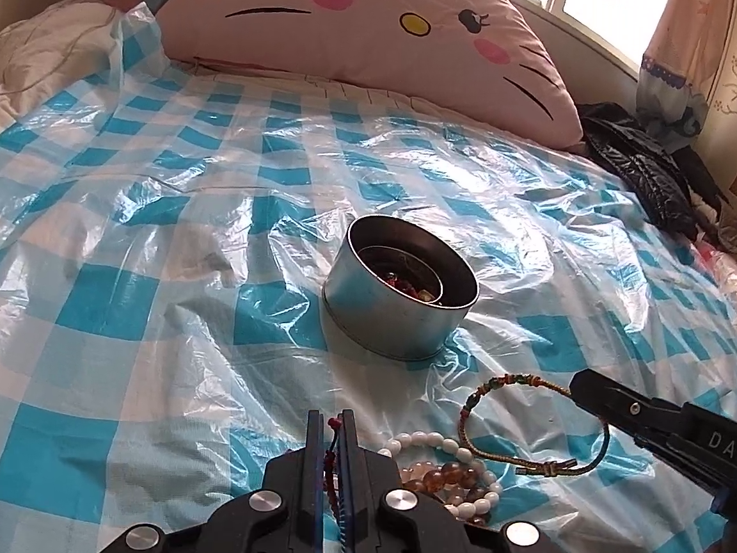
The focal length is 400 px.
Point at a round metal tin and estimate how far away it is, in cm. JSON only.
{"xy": [400, 316], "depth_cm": 23.0}
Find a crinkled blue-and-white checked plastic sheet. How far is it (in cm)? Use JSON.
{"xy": [102, 304], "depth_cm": 21.6}
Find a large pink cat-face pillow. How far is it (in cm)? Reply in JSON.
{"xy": [363, 15], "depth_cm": 65.9}
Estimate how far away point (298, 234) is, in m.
0.305
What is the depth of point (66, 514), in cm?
12.3
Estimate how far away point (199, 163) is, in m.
0.379
